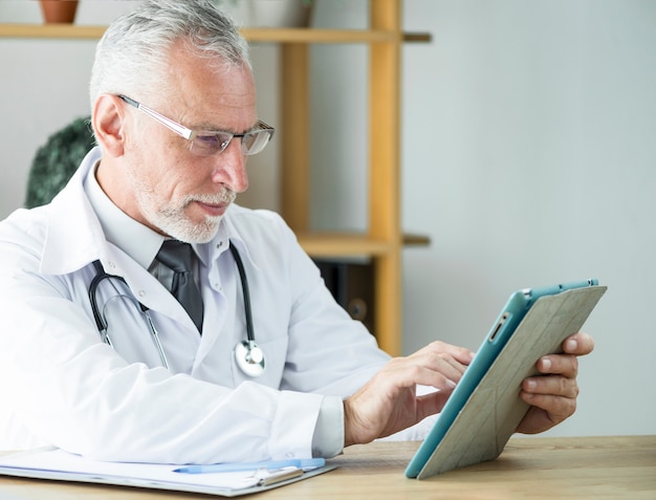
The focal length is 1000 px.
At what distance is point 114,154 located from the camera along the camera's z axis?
180 cm

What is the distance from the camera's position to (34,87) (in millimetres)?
3168

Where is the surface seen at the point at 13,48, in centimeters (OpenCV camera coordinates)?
(-98, -63, 314)

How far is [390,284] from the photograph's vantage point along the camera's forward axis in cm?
299

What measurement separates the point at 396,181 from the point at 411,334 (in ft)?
2.36

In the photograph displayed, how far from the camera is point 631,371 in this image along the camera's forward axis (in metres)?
3.36

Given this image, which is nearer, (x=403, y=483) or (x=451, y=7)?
(x=403, y=483)

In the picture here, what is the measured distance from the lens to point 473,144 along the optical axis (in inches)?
135

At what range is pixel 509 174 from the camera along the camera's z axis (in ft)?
11.2

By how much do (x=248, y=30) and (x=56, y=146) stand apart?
0.65m

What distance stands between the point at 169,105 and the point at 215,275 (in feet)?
1.03

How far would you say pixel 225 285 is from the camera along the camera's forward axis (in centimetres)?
184

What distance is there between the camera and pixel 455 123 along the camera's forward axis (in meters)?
3.42

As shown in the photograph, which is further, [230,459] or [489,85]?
[489,85]

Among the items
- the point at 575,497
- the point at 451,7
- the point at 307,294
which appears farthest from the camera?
the point at 451,7

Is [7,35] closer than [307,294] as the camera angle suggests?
No

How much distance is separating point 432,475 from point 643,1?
2.50 meters

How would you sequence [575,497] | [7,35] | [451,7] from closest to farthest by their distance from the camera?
[575,497] < [7,35] < [451,7]

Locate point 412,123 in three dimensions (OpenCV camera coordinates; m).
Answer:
(0.29, -0.43, 3.43)

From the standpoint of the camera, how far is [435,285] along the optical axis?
3.48 metres

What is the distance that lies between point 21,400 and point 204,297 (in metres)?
0.48

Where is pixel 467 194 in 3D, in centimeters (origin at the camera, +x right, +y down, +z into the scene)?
(48, -19, 344)

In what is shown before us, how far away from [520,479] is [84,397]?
1.84ft
